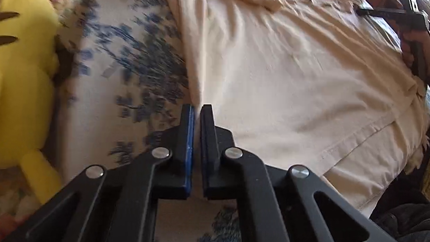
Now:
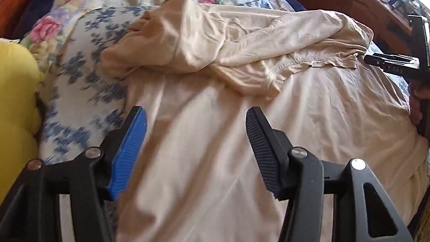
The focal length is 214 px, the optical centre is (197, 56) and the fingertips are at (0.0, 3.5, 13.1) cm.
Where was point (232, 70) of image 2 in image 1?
out of view
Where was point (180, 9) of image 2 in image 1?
out of view
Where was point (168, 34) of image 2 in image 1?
out of view
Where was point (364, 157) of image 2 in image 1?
[362, 78]
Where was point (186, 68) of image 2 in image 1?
out of view
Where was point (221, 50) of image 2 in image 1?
out of view
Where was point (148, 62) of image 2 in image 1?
out of view
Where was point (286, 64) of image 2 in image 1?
out of view
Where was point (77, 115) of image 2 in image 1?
[117, 16]
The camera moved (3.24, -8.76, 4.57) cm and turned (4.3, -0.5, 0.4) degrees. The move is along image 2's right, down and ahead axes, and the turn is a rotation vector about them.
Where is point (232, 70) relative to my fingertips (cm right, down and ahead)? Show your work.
Same point in image 1: out of view, so can't triangulate
Estimated depth ≈ 25.7 cm
Right of the camera = (x − centre x) × depth ÷ focal length = (232 − 197) × 25.7 ÷ 214 = 4.2 cm
Down from the camera = (y − centre y) × depth ÷ focal length = (70 − 56) × 25.7 ÷ 214 = 1.7 cm
Offset = (right, down, depth) − fingertips = (4.2, 1.7, 25.7) − (0.0, 3.5, 13.1) = (4.2, -1.8, 12.6) cm
Would the fingertips close on that exact spot? no
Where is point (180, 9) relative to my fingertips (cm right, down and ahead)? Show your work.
Same point in image 1: out of view, so can't triangulate
Estimated depth ≈ 23.5 cm
Right of the camera ≈ -2.0 cm
Down from the camera ≈ -5.3 cm
Offset = (right, down, depth) − fingertips = (-2.0, -5.3, 23.5) − (0.0, 3.5, 13.1) = (-2.0, -8.8, 10.4) cm
Would the fingertips close on that exact spot? no
